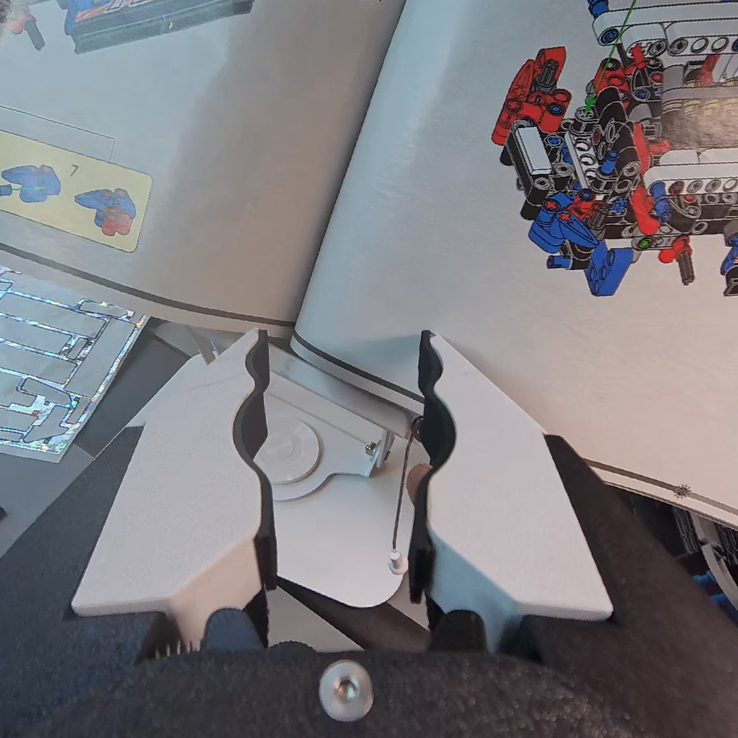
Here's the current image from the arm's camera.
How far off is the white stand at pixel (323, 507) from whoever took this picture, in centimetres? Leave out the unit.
31.8
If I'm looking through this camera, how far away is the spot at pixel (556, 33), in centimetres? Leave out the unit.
12.6
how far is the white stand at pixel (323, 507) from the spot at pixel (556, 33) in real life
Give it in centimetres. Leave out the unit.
28.2
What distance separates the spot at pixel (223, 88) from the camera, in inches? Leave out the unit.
5.7
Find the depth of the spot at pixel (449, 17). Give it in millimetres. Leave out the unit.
131
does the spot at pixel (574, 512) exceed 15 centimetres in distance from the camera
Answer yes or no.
no
